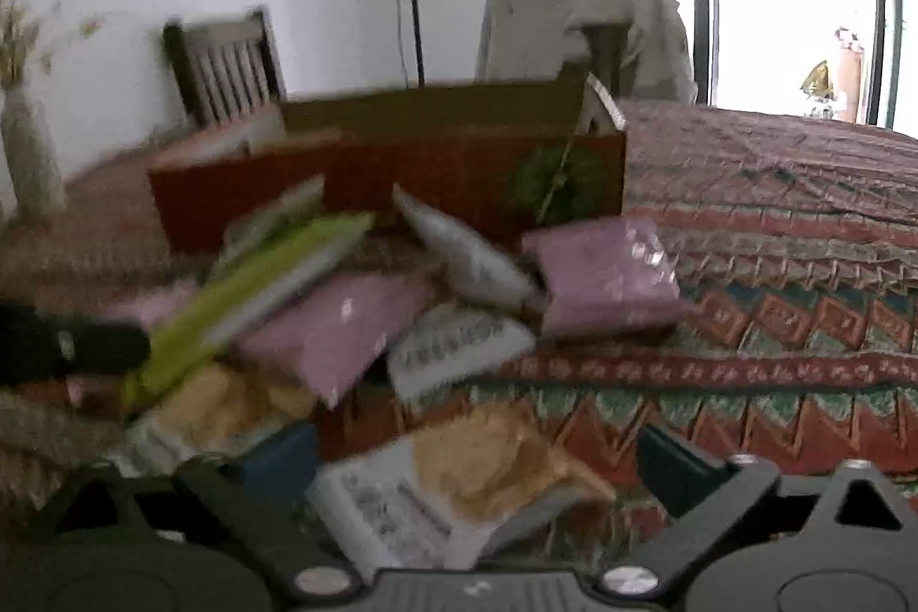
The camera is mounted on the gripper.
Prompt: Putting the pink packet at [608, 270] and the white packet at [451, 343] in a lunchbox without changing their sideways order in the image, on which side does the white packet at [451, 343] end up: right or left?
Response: left

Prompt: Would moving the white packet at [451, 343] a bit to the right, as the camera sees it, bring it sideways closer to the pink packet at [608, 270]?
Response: yes

